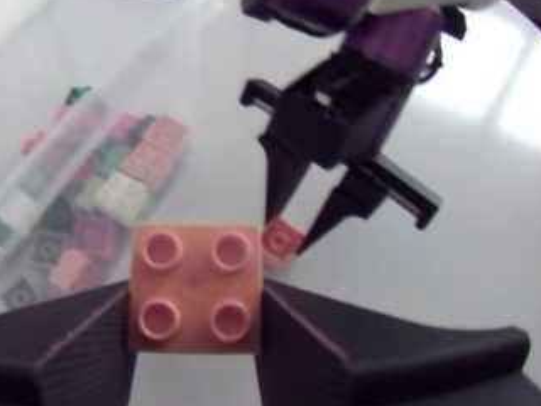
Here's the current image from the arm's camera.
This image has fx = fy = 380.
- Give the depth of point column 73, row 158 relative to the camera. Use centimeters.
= 15.2
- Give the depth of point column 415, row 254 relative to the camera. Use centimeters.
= 32.4
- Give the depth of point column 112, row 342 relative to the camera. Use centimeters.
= 7.1
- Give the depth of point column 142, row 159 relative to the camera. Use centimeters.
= 26.0
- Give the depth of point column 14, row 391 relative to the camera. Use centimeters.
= 3.4
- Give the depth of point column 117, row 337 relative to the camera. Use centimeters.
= 7.4
